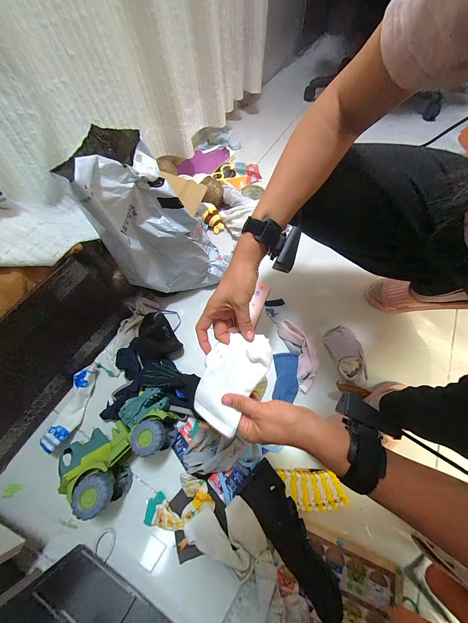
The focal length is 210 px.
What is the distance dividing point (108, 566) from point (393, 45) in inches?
31.95

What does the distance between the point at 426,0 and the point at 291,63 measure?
1.875 metres

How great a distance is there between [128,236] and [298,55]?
194.6 cm

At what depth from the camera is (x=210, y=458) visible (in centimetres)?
40.0

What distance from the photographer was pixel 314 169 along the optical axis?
0.992 ft

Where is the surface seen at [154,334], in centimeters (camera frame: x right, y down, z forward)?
(-20.6, 6.0, 54.9)

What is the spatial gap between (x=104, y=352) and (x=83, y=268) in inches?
9.46

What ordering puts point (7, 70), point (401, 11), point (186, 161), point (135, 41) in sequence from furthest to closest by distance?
1. point (186, 161)
2. point (135, 41)
3. point (7, 70)
4. point (401, 11)

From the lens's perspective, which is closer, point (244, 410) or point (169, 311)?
point (244, 410)

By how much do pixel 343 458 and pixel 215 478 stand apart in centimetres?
31.3

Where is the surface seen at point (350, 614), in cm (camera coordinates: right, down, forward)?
(19.1, 50.0, 35.0)

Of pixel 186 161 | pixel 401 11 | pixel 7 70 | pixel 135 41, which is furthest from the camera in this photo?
pixel 186 161

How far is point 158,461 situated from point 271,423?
35.0 cm

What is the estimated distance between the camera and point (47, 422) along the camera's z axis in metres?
0.512

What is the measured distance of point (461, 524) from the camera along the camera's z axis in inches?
7.58

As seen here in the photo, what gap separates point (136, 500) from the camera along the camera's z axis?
43.9 centimetres

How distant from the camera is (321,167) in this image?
1.003 ft

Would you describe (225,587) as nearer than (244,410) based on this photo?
No

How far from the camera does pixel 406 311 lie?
56.7cm

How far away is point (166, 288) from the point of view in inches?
22.79

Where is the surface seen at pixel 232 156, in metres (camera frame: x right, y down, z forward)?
(-0.007, -0.681, 0.933)

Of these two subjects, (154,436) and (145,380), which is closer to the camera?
(154,436)

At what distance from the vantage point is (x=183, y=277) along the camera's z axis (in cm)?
56.9
